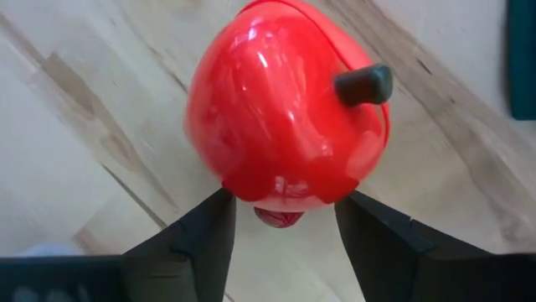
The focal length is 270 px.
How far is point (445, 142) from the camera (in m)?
0.104
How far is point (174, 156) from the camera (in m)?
0.122
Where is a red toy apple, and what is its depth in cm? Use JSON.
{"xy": [287, 109], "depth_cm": 5.8}
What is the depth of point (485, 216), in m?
0.108
